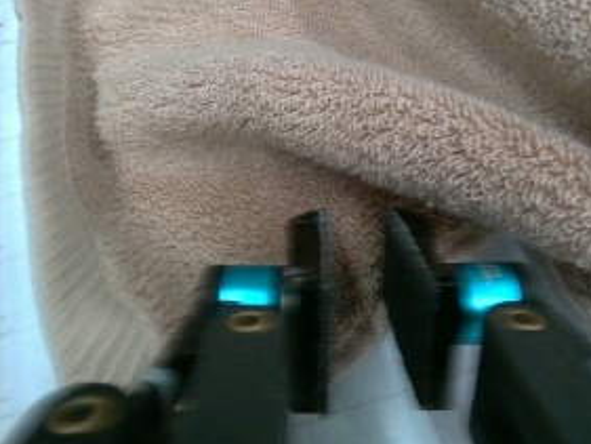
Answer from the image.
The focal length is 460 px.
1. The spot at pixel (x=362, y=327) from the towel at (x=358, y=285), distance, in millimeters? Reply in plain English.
The segment joining the spot at pixel (x=362, y=327) and the towel at (x=358, y=285) has a length of 11 millimeters.
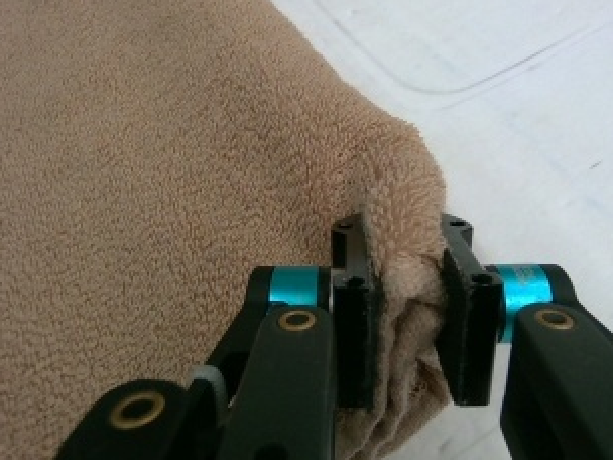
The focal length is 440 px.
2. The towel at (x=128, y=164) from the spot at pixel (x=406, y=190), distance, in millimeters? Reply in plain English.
The segment joining the towel at (x=128, y=164) and the spot at pixel (x=406, y=190) has a length of 119 millimeters.
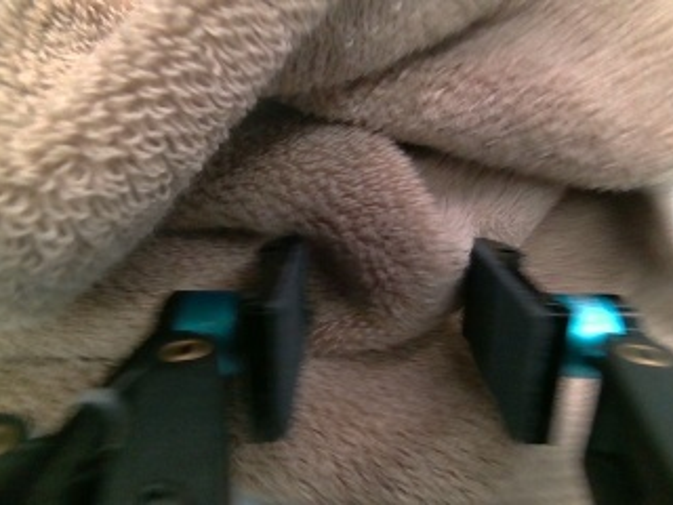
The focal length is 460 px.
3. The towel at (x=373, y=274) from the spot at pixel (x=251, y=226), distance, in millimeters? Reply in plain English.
The segment joining the towel at (x=373, y=274) and the spot at pixel (x=251, y=226) has a length of 25 millimeters.
